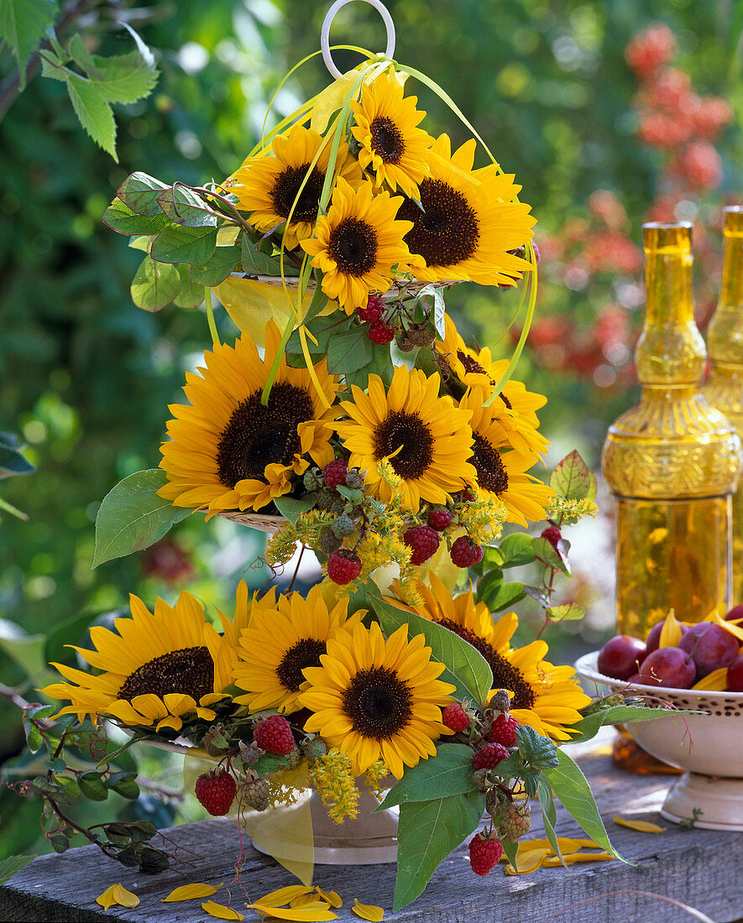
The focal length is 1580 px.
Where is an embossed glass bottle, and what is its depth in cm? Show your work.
Location: (669, 458)
Opposite edges: (669, 225), (677, 617)
Span in the image = √((677 - 669)² + (617 - 225)²) = 392 px
True span ≈ 27.9 cm
Depth = focal length × true span / span in the image = 1580 × 27.9 / 392 = 112.5 cm
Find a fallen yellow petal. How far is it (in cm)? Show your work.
Location: (191, 892)
Opposite edges: (160, 898), (221, 886)
Span in the image = √((221 - 160)² + (898 - 886)²) = 62 px
True span ≈ 3.4 cm
Depth = focal length × true span / span in the image = 1580 × 3.4 / 62 = 86.6 cm
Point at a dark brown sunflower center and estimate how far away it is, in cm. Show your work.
Location: (262, 434)
Opposite edges: (220, 481), (304, 388)
Span in the image = √((304 - 220)² + (481 - 388)²) = 125 px
True span ≈ 6.9 cm
Depth = focal length × true span / span in the image = 1580 × 6.9 / 125 = 87.2 cm
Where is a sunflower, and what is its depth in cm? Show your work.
Location: (244, 430)
Opposite edges: (173, 502), (324, 360)
Span in the image = √((324 - 173)² + (502 - 360)²) = 207 px
True span ≈ 11.5 cm
Depth = focal length × true span / span in the image = 1580 × 11.5 / 207 = 87.8 cm
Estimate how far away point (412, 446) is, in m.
0.85
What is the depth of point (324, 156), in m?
0.86
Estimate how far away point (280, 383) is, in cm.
88.5
